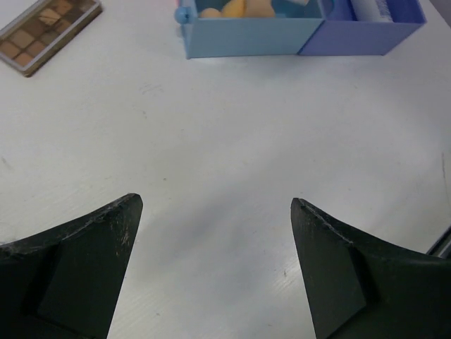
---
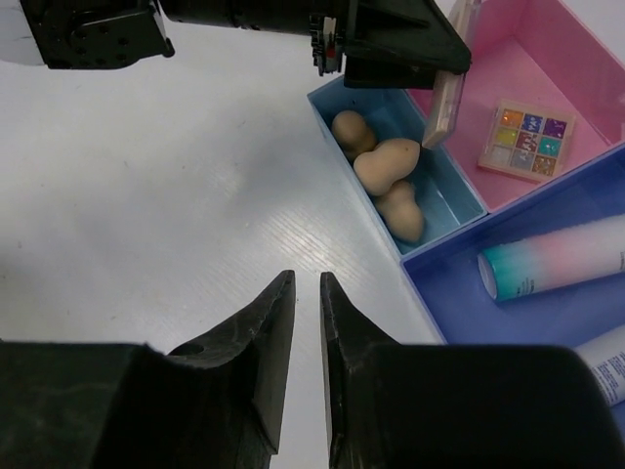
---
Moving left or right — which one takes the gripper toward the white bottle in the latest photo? Right
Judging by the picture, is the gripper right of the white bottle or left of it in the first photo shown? Left
